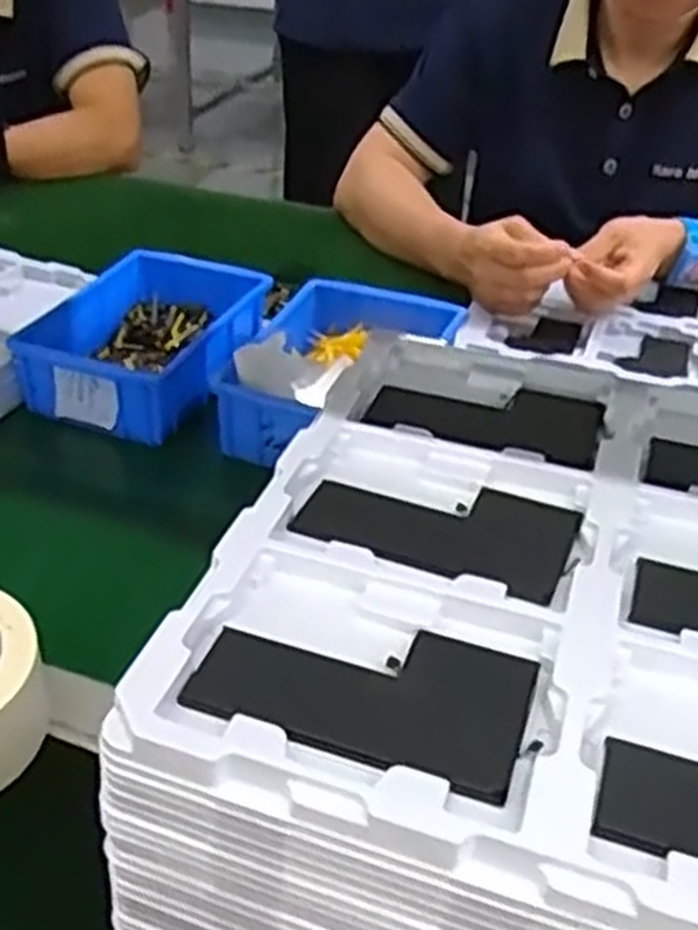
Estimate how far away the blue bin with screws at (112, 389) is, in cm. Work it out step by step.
Edge pixels: (13, 336), (255, 336)
Real size ≈ 19.3 cm
Size in pixels = 255 - 13 = 242 px
Focal length ≈ 980 px
Depth = focal length × real size / size in pixels = 980 × 19.3 / 242 = 78.2 cm
